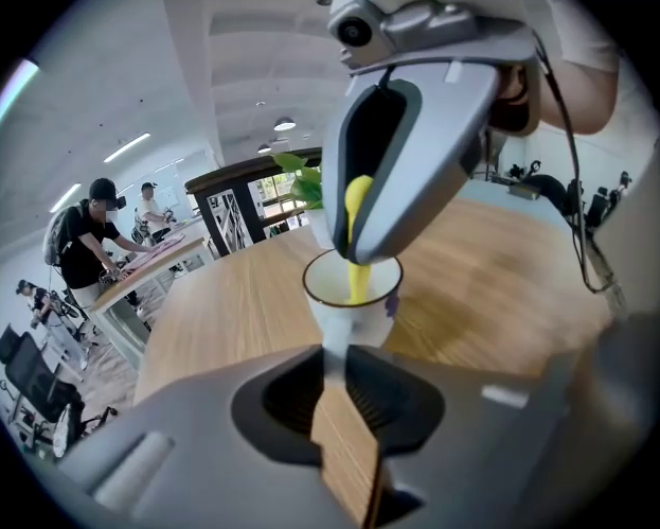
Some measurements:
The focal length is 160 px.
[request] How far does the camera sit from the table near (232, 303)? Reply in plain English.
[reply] Maybe 0.260 m.
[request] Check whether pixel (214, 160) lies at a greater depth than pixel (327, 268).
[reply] Yep
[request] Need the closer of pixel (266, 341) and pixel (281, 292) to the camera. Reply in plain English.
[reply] Pixel (266, 341) is the nearer one.
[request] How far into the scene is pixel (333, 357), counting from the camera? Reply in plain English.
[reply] Around 0.106 m.
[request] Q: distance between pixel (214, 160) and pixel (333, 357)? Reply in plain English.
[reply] My estimate is 5.868 m.
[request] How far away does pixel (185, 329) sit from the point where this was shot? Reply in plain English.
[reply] Roughly 0.216 m from the viewpoint.
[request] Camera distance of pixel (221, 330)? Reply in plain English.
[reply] It's about 0.210 m away.
